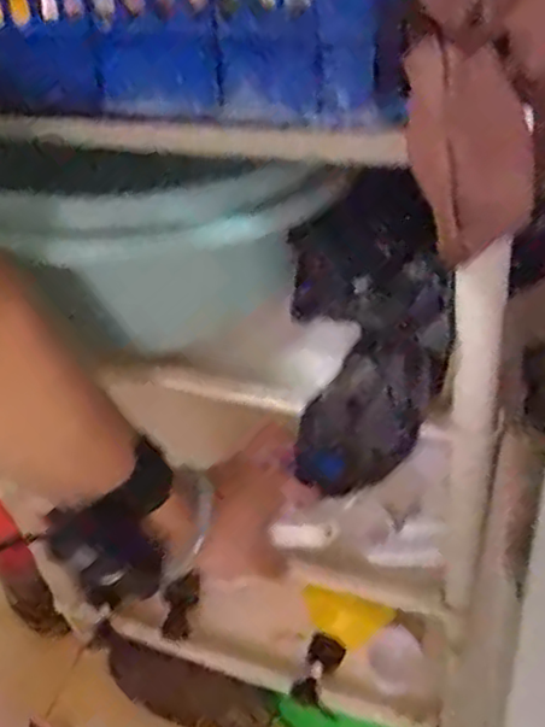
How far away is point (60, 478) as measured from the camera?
0.446 metres

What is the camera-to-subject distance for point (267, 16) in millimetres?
355

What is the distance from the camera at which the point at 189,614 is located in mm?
848

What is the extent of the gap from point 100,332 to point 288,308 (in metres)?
0.129

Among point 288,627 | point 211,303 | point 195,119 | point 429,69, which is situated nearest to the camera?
point 429,69

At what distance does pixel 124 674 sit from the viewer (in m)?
0.942

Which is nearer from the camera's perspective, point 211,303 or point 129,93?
point 129,93

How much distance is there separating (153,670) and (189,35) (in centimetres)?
76.9

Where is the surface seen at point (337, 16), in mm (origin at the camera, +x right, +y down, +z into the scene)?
(28, -149, 347)

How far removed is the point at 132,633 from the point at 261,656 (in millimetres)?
141

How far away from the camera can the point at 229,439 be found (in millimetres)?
883

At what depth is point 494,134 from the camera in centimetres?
34.7

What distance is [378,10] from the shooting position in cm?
34.6

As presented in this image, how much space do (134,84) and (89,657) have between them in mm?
752

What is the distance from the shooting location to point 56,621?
969 millimetres

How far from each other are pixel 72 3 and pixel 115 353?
24.2cm

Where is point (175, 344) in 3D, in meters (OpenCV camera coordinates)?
(-0.066, -0.013, 0.549)

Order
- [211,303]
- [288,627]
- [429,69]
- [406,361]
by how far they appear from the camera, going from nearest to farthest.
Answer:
[429,69], [406,361], [211,303], [288,627]

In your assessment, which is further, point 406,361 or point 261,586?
point 261,586

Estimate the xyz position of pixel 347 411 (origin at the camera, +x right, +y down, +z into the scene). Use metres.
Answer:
(0.047, 0.030, 0.512)

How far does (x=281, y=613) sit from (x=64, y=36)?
625 millimetres

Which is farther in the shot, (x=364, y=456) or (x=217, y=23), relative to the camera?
(x=364, y=456)

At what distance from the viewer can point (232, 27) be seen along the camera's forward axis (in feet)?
1.183
